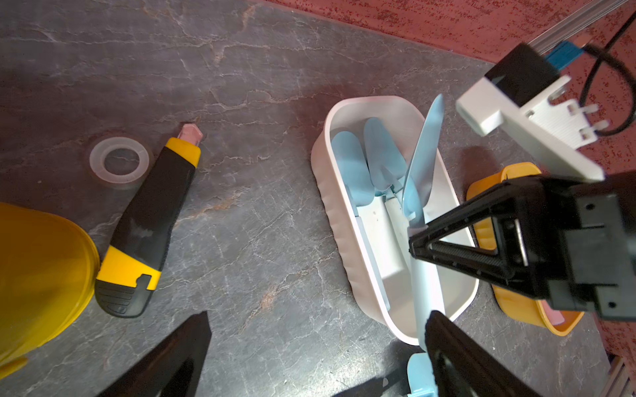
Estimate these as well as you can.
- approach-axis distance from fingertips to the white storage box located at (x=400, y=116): 24.8 cm.
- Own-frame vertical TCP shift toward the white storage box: Up.
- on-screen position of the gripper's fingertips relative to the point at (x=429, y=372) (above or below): Above.
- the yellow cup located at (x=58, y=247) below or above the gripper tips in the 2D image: Above.
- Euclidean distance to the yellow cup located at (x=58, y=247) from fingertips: 16.1 cm.
